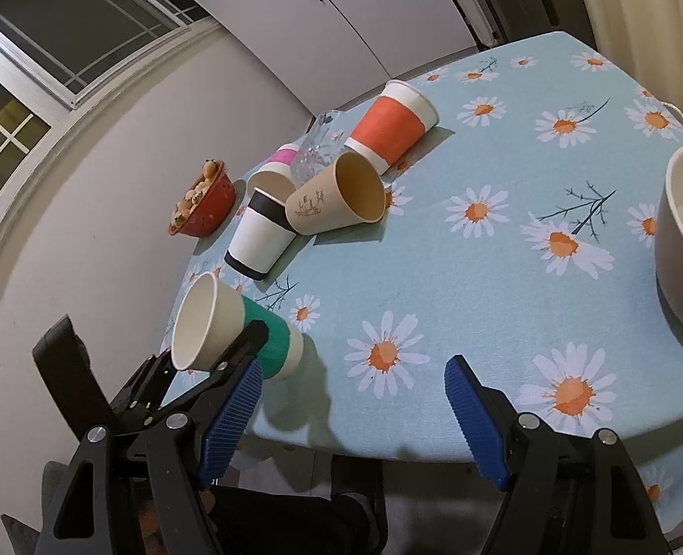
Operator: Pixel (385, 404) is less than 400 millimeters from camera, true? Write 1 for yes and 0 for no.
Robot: 1
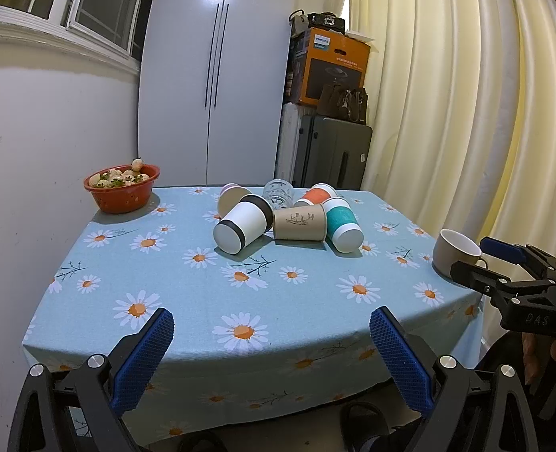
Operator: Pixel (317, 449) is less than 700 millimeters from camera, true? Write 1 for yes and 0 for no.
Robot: 1
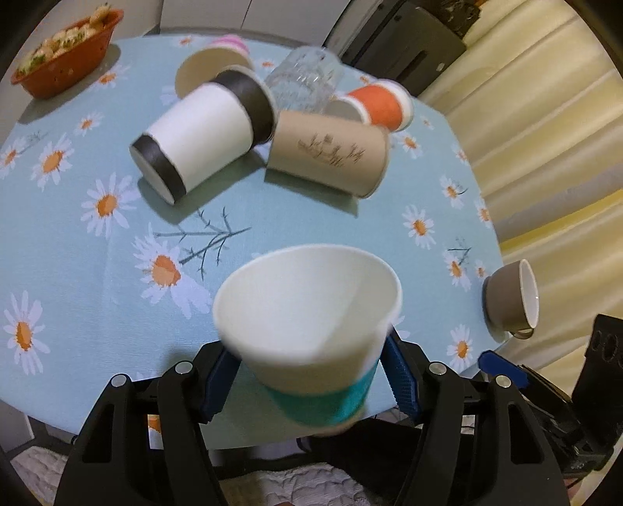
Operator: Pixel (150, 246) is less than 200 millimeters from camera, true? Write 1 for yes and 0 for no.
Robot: 1
